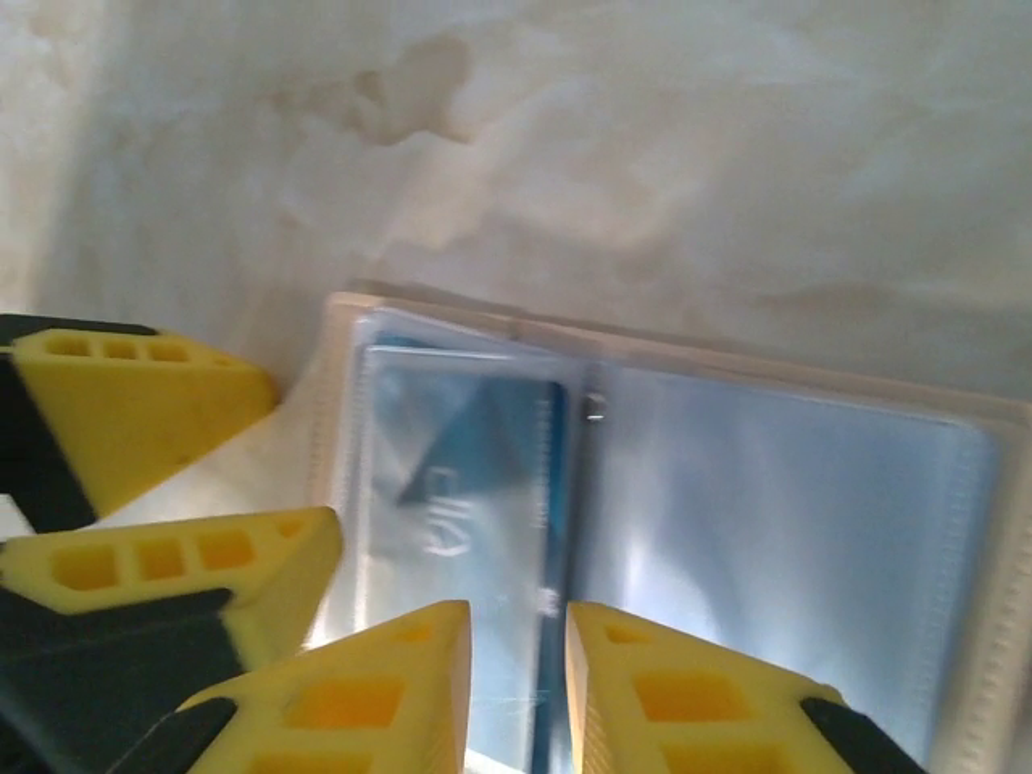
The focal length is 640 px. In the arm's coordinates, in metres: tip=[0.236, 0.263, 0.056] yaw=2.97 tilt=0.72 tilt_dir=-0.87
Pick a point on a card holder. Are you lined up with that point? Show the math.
Card holder: pixel (818, 523)
Where the gripper would land, going straight down: (643, 560)
Gap right in the picture ≈ 0.034 m
Gap up in the picture ≈ 0.011 m
Picture right, in the arm's axes = (cos(yaw), sin(yaw)) = (cos(2.97), sin(2.97)) = (-0.985, 0.171)
Picture up, in the arm's axes = (-sin(yaw), cos(yaw)) = (-0.171, -0.985)
Move = gap right · picture right + gap up · picture up = 0.034 · (-0.985, 0.171) + 0.011 · (-0.171, -0.985) = (-0.035, -0.005) m
New position = tip + move = (0.236, 0.263) + (-0.035, -0.005) = (0.201, 0.258) m
Distance to move = √((-0.035)² + (-0.005)²) = 0.035 m
Lined up (within 0.02 m)? 0.035 ≥ 0.02, so no
